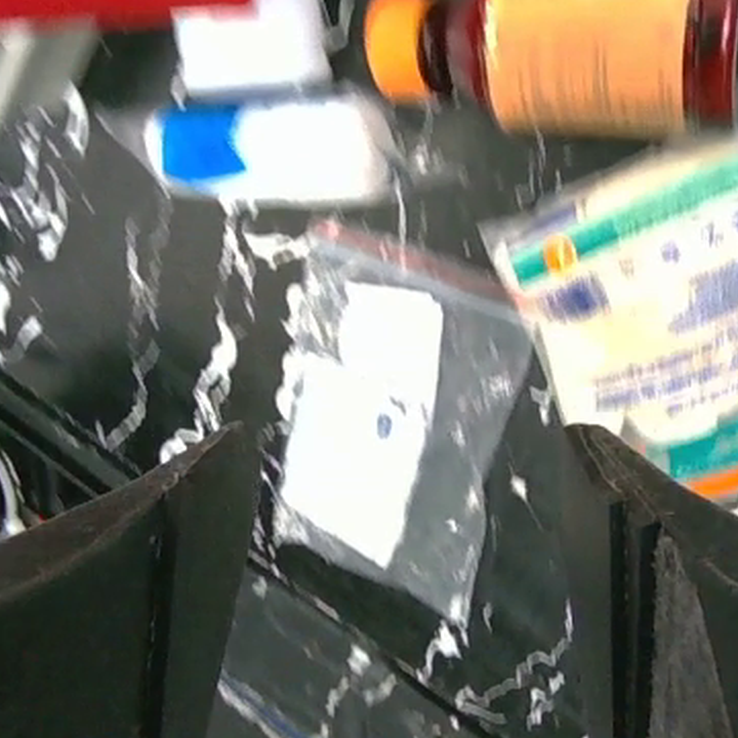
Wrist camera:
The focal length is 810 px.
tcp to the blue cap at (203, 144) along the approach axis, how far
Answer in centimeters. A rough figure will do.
13
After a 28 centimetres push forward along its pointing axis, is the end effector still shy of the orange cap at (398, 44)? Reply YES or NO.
NO
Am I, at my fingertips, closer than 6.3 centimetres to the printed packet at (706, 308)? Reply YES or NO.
NO
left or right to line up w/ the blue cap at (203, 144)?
left
